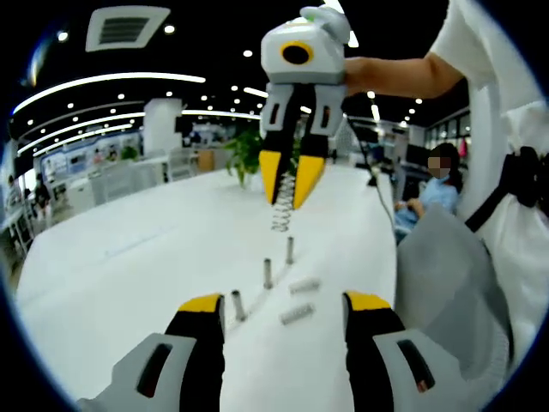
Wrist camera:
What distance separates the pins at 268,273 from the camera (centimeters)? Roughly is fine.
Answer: Maybe 28 centimeters.
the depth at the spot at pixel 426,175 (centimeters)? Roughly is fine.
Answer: It's roughly 205 centimeters from the lens.
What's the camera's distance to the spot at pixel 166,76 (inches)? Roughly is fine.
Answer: I'd say 99 inches.
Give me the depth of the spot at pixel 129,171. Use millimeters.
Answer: The camera is 795 millimeters from the spot at pixel 129,171.
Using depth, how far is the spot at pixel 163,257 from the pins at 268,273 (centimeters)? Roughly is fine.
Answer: Just about 25 centimeters.
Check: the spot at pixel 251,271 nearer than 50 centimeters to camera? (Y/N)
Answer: Y.
